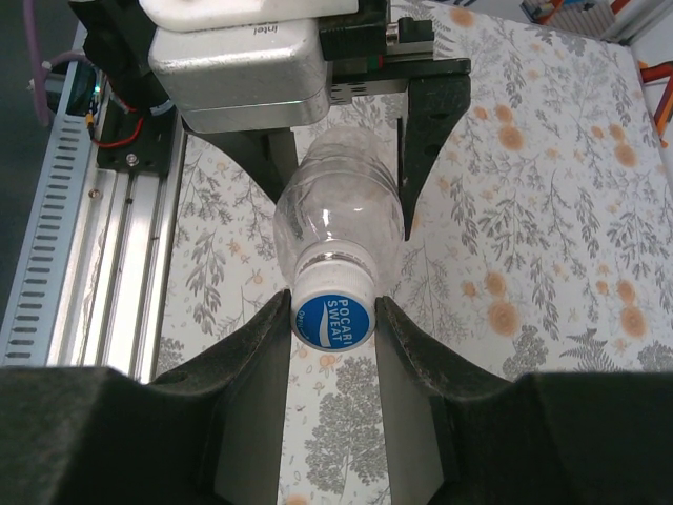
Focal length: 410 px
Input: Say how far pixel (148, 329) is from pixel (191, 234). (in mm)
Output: It's about 105 millimetres.
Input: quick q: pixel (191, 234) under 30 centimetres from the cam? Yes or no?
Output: no
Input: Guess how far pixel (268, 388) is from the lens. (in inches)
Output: About 3.8 inches.
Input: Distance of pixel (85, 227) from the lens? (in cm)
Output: It's roughly 41.0 centimetres from the lens.
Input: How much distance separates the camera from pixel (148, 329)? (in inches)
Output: About 15.5 inches from the camera.
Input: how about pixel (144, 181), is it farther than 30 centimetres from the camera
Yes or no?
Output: yes
